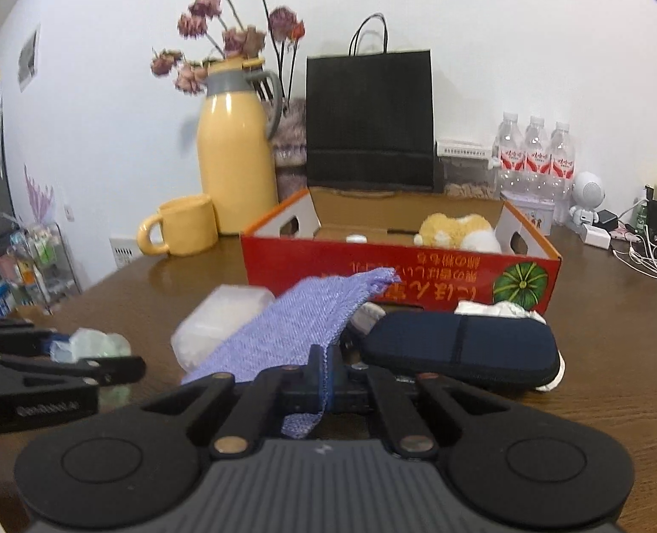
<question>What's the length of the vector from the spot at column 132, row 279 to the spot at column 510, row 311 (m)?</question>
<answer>0.485 meters</answer>
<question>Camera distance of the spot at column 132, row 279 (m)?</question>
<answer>0.411 meters</answer>
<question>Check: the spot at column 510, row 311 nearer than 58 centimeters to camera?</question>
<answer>yes</answer>
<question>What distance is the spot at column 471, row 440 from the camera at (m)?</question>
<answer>0.052 meters</answer>
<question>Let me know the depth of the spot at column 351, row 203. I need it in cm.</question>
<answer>50.9 centimeters</answer>
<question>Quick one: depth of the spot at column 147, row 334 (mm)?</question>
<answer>292 millimeters</answer>
